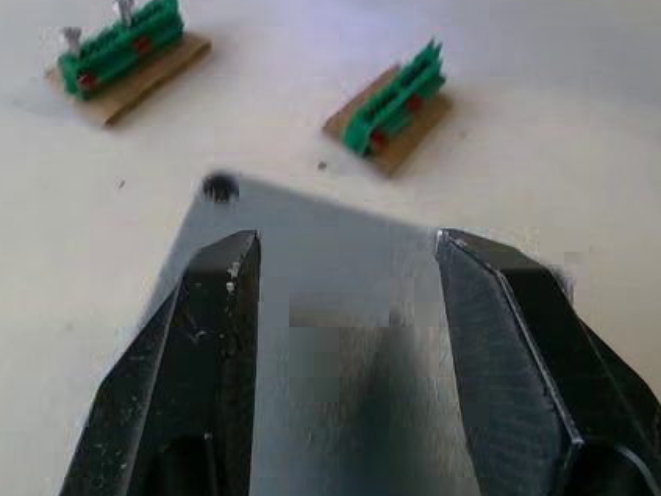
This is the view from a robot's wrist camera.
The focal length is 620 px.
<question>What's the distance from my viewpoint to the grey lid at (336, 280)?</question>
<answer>I'd say 11.8 centimeters.</answer>
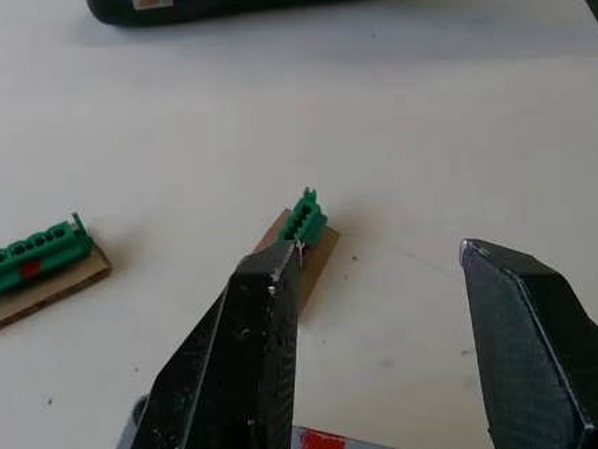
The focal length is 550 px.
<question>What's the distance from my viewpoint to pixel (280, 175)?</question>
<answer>I'd say 24.2 centimeters.</answer>
